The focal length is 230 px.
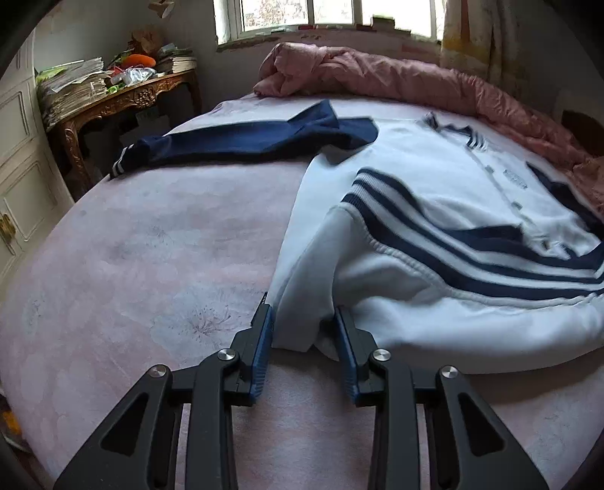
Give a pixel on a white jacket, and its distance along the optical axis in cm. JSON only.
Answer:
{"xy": [434, 196], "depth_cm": 22.1}

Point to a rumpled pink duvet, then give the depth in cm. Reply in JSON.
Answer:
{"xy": [378, 75], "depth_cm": 67.8}

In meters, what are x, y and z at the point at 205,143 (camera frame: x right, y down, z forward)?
(-0.162, -0.183, 0.339)

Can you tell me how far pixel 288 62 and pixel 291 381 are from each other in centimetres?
93.9

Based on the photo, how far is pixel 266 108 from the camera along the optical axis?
59.6cm

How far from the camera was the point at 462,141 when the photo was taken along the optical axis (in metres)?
0.391

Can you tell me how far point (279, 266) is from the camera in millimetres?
142

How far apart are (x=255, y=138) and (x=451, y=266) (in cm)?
31.7

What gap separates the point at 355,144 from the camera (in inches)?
11.84

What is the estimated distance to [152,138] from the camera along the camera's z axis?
14.48 inches

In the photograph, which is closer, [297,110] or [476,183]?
[476,183]

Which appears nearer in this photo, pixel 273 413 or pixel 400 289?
pixel 273 413

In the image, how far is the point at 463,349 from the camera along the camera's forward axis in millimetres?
89

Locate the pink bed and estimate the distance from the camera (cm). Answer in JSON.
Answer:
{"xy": [151, 245], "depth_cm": 18.1}

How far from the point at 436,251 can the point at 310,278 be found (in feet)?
0.283

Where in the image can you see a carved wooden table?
[125,98]

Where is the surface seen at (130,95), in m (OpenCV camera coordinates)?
(-0.733, -0.673, 0.622)

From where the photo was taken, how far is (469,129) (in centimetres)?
42.8

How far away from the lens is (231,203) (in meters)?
0.220

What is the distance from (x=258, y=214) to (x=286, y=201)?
0.098 ft

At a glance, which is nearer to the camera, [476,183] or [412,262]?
[412,262]
